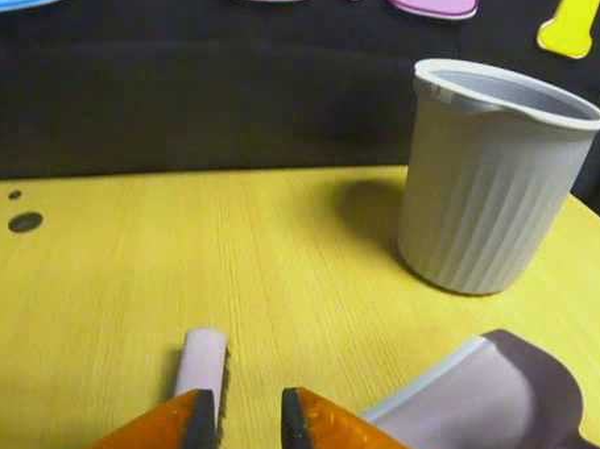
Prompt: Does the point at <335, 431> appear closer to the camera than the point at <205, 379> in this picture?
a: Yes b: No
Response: a

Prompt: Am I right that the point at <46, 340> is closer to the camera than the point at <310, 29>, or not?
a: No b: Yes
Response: b

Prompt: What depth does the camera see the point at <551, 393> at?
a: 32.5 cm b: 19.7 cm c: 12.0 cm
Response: a

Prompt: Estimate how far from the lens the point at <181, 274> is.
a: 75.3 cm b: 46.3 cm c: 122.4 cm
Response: b

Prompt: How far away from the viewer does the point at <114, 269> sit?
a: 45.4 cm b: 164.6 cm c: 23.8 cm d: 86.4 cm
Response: a

